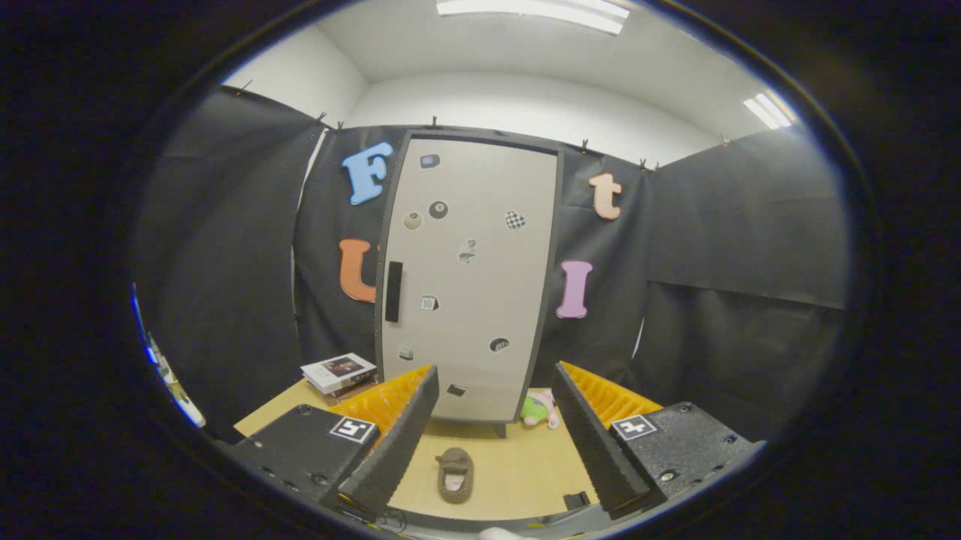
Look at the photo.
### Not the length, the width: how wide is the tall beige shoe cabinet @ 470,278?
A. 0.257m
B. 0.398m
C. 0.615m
B. 0.398m

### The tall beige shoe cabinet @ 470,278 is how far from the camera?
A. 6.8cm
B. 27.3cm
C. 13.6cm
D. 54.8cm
D. 54.8cm

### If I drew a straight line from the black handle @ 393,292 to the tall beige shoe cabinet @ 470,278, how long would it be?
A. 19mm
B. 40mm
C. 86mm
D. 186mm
D. 186mm

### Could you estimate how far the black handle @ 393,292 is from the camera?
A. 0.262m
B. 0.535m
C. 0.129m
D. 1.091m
B. 0.535m

